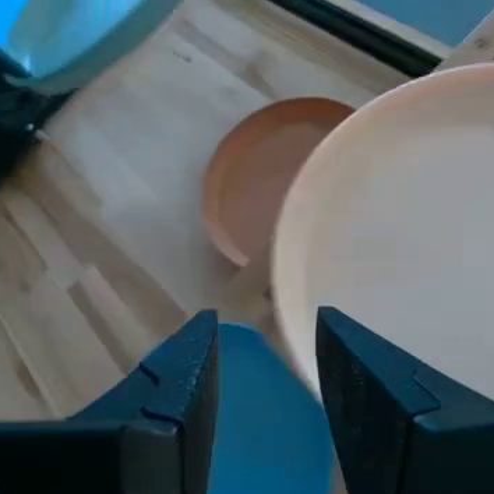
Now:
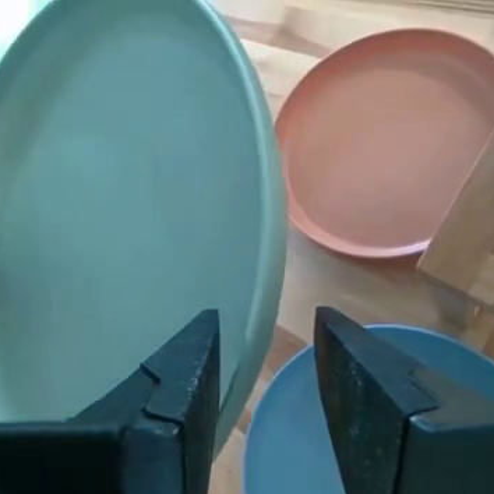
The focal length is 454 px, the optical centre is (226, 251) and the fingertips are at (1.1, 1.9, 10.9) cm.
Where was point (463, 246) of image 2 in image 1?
[252, 281]
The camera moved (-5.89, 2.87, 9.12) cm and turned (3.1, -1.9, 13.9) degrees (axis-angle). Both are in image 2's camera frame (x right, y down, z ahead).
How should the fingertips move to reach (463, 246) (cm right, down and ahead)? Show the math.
Match in image 1: (252, 281)
Lens distortion: small
With the camera's turn undone = (252, 281) rotated by (-3.1, 1.9, -13.9) degrees = (277, 297)
Disparity in x = 277 - 463 = -186 px
Pixels from centre = 277 - 226 = 51 px
Depth = (focal length · move right - pixels from centre · move ahead) / disparity = (454 · (-5.89) - 51 · 9.12) / (-186) = (-2674.06 - 465.12) / (-186) = -3139.18 / (-186) = 16.9 cm
Right of the camera = (x - centre x) · depth / focal length = (463 - 226) · 16.9 / 454 = 8.8 cm
Down from the camera = (y - centre y) · depth / focal length = (246 - 251) · 16.9 / 454 = -0.2 cm
From the fingertips = (right, down, depth) - fingertips = (8.8, -0.2, 16.9) - (1.1, 1.9, 10.9) = (7.7, -2.1, 6.0) cm
Between the fingers? no
